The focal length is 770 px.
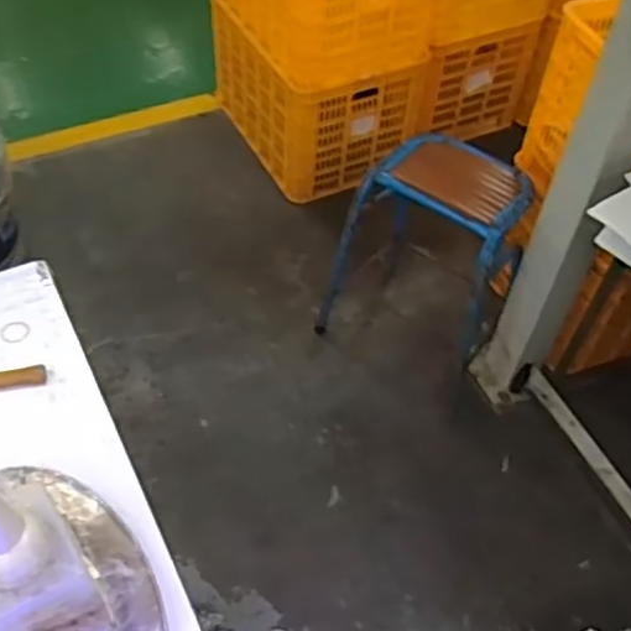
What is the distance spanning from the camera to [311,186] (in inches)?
85.51

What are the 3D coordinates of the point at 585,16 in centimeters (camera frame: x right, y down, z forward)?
(51.3, -56.2, 153.5)

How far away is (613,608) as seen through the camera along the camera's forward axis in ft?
4.817

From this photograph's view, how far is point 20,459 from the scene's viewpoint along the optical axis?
81.7 cm

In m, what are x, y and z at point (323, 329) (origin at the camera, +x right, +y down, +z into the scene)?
(0.018, 0.041, 1.925)

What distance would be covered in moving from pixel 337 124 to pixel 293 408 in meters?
0.788

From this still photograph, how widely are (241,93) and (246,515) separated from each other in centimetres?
127.4

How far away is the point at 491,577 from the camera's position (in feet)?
5.102

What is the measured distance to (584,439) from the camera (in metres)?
1.661

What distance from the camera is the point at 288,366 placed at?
1925 millimetres

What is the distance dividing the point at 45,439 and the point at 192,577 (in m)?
0.817

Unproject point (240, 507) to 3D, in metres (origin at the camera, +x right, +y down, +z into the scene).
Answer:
(-0.165, 0.425, 1.653)

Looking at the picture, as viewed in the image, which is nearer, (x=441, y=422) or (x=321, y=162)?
(x=441, y=422)

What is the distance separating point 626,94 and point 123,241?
141.4cm

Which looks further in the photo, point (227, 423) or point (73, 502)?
point (227, 423)

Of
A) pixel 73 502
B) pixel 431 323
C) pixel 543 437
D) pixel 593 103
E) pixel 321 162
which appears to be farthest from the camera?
pixel 321 162

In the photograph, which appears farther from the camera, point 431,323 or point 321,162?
point 321,162

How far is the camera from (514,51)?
7.549 ft

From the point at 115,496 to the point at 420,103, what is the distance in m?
1.681

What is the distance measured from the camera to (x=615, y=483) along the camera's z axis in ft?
5.235

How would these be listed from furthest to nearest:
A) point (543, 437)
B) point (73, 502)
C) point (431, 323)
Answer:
point (431, 323)
point (543, 437)
point (73, 502)

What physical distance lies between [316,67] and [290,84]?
0.301 ft

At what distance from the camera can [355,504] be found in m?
1.645
